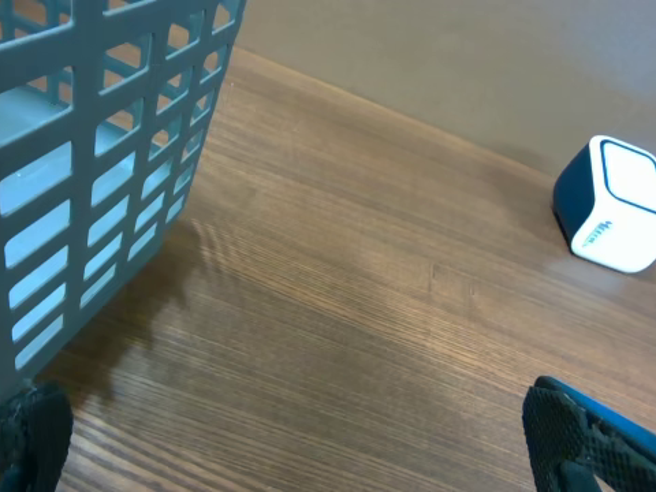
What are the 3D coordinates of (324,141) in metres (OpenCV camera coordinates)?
(-0.004, -0.111, 0.471)

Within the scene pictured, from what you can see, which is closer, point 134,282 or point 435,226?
point 134,282

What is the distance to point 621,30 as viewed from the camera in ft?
1.625

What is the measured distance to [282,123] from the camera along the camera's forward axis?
1.547 feet

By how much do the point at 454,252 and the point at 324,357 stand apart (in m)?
0.184

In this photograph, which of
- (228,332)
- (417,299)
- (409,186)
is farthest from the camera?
(409,186)

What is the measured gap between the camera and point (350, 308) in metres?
0.316

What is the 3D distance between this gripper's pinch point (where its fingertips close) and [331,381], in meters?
0.180

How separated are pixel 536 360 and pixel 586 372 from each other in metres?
0.045

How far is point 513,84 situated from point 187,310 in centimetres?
47.9

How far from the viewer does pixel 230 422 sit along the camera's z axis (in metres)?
0.229

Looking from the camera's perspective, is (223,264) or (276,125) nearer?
(223,264)

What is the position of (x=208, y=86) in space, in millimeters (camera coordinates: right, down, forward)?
(-56, -74, 202)

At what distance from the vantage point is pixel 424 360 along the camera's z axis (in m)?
0.305

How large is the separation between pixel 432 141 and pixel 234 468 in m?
0.453

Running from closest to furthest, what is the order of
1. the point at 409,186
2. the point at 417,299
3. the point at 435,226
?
the point at 417,299 → the point at 435,226 → the point at 409,186

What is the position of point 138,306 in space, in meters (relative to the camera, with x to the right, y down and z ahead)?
(-0.113, 0.036, 0.258)

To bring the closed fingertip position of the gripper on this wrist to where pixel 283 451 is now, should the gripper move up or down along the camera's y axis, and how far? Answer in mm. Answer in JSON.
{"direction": "down", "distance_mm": 73}

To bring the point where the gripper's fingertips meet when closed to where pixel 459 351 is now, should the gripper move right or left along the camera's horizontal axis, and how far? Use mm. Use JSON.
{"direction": "right", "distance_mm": 100}

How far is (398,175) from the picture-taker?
47.3cm

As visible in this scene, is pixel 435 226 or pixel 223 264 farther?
pixel 435 226

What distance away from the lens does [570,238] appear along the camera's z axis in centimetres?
47.2

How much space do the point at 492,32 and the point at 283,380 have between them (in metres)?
0.465

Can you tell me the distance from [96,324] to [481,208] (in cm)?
38.7

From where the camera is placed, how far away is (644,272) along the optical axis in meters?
0.497

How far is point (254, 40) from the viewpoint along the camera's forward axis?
0.564 m

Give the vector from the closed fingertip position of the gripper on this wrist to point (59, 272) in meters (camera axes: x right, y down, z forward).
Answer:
(-0.091, -0.024, 0.060)
